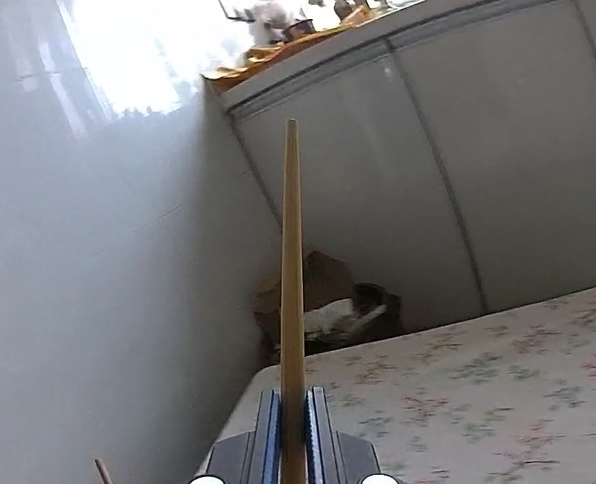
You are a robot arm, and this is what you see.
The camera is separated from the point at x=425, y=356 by 50.2 centimeters.
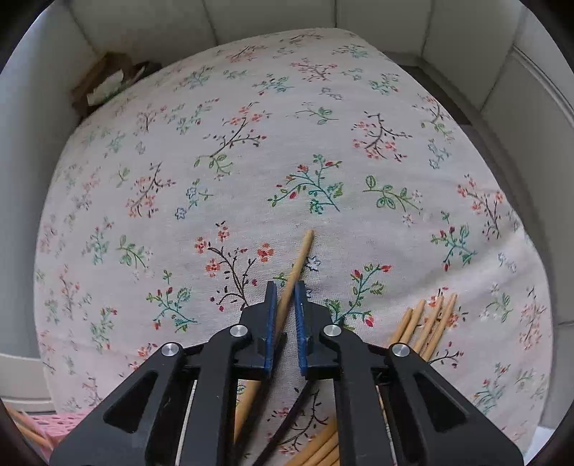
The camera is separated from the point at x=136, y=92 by 23.1 centimeters.
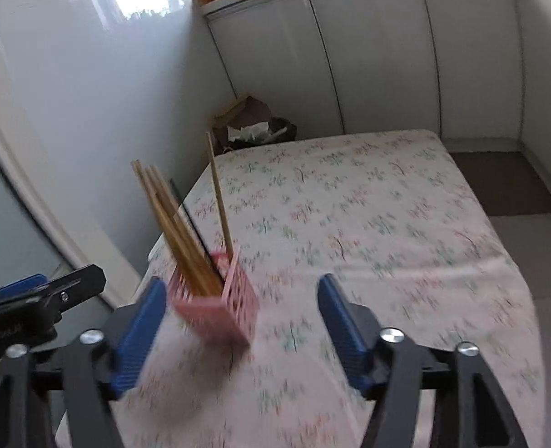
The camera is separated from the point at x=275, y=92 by 100.5 centimeters.
